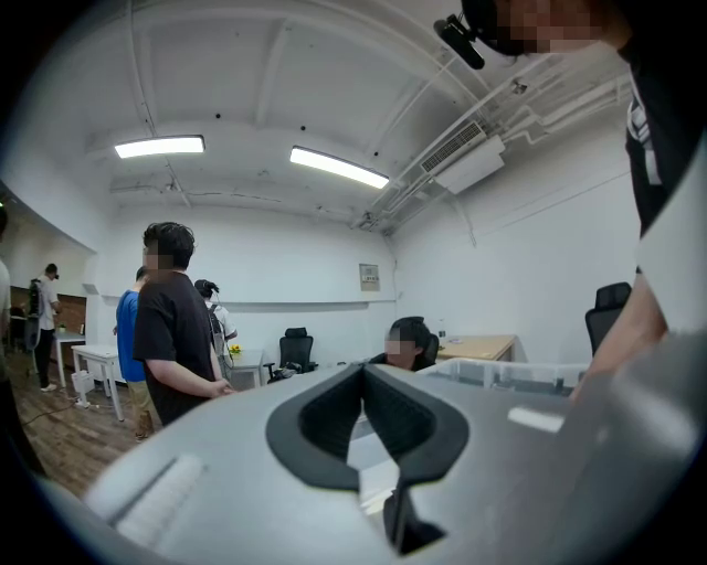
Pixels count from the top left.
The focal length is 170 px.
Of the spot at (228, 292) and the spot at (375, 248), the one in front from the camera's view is the spot at (228, 292).
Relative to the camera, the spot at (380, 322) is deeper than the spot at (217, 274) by 4 ft.
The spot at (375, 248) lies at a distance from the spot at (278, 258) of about 6 ft.
